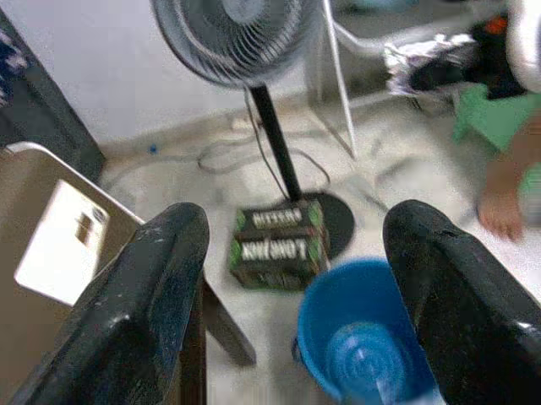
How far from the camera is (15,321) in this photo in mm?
203

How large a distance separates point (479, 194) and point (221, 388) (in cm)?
88.7

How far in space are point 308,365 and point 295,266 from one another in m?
0.27

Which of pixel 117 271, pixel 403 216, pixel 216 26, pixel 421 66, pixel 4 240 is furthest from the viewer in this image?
pixel 216 26

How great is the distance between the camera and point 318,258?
815mm

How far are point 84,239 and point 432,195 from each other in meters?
0.99

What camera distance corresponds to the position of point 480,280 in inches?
2.46

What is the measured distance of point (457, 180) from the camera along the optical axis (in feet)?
3.46

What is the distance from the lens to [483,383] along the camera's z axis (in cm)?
6.1

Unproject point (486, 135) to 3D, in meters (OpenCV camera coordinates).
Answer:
(0.653, -0.205, 1.042)

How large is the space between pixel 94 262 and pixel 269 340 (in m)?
0.65

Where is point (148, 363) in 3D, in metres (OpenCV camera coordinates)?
(-0.023, 0.030, 0.063)

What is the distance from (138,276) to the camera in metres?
0.06

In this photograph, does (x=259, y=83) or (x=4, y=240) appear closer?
(x=4, y=240)

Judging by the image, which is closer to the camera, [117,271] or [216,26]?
[117,271]

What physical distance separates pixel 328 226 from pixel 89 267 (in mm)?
785

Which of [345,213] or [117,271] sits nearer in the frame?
[117,271]

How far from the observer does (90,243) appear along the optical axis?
28.1cm

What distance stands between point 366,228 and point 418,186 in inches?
9.12

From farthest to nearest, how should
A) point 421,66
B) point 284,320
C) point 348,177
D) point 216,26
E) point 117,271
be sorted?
1. point 348,177
2. point 284,320
3. point 216,26
4. point 421,66
5. point 117,271

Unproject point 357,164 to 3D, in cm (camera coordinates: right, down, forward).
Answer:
(28.9, -13.0, 116.3)

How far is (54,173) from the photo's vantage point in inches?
11.08

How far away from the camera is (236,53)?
0.55 m
